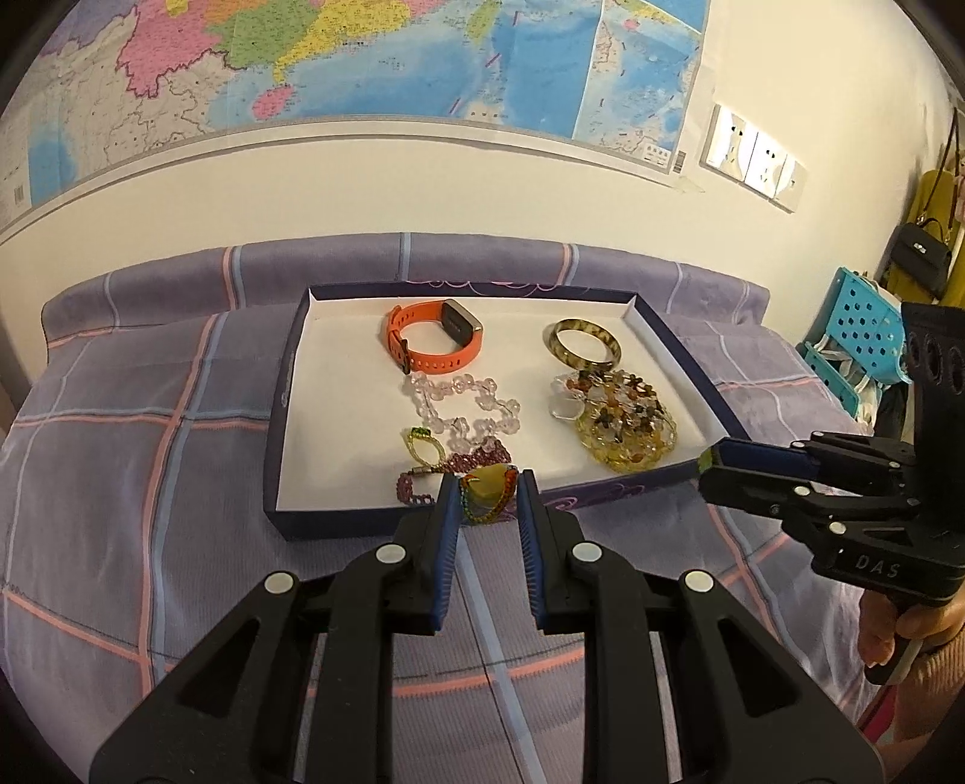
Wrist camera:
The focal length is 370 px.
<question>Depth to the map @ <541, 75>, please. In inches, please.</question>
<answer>9.4 in</answer>
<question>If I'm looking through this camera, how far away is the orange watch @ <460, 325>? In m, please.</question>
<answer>0.265 m</answer>
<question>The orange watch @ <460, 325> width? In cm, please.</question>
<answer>6.6 cm</answer>
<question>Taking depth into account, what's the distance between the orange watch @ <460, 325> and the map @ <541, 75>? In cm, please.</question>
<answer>24.5 cm</answer>
